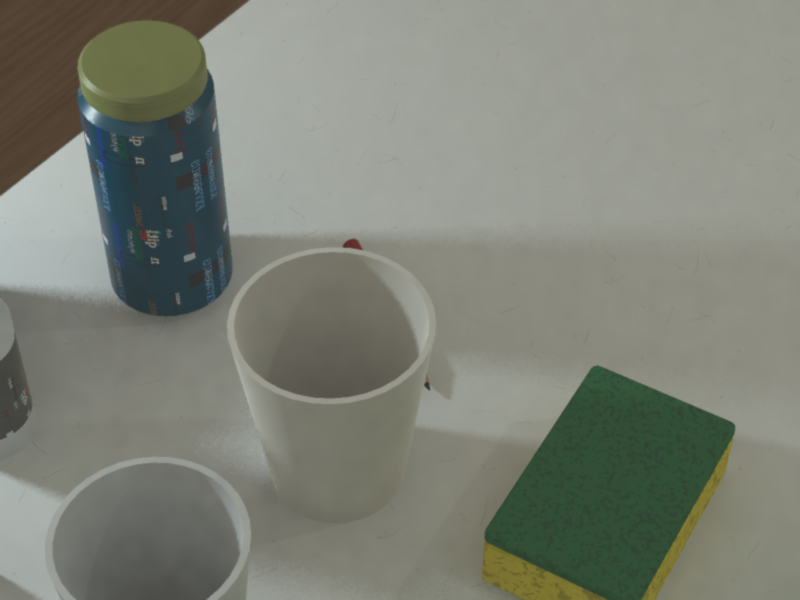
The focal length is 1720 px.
> Camera-to-surface at x=265, y=551 range? Use meters.
0.795 m
> i need the depth for the surface at x=228, y=290
Use meters.
0.905 m
> how far the cup at x=331, y=352 from the jar at x=156, y=166
Use meters.
0.120 m
> Estimate how far from the lens the jar at x=156, y=166 is. Use meters.
0.807 m
> The sponge at x=608, y=495 and the surface at x=333, y=30: which is further from the camera?
the surface at x=333, y=30
